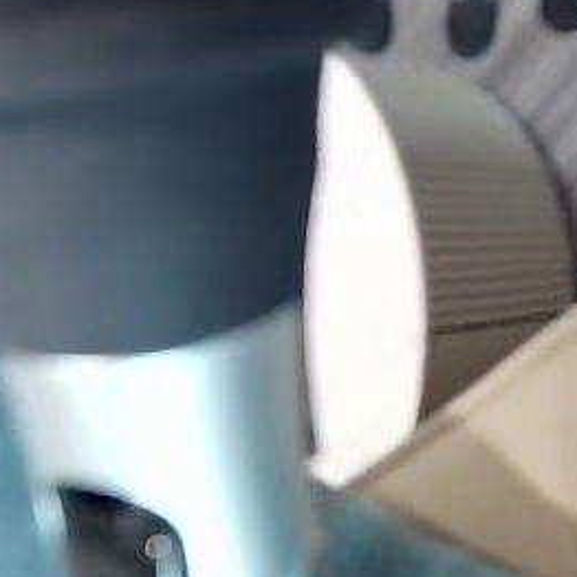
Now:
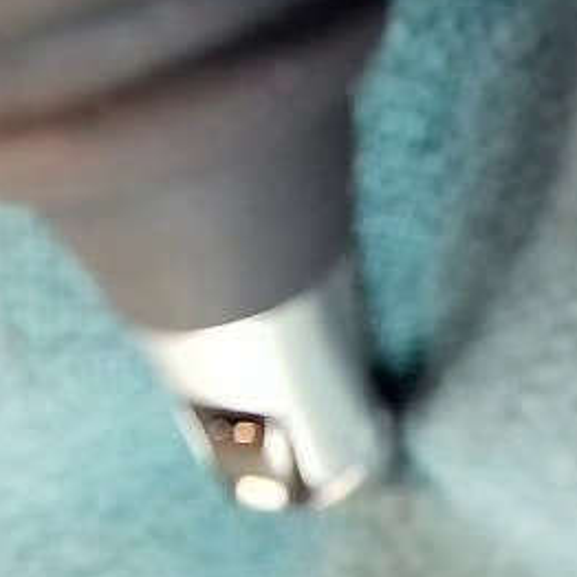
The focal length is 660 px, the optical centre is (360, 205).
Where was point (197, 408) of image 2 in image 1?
on the gripper
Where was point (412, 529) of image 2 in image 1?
out of view
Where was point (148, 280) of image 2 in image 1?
moved
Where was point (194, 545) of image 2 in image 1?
out of view
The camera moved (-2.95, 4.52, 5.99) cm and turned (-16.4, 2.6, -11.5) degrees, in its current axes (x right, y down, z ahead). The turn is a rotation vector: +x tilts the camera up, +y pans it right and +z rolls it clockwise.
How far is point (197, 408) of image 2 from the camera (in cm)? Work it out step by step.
Match in image 1: it moves with the camera, so can't triangulate
Depth by eye ≈ 7.0 cm
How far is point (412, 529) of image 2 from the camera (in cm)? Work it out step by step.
Match in image 1: out of view, so can't triangulate
Depth by eye ≈ 8.0 cm
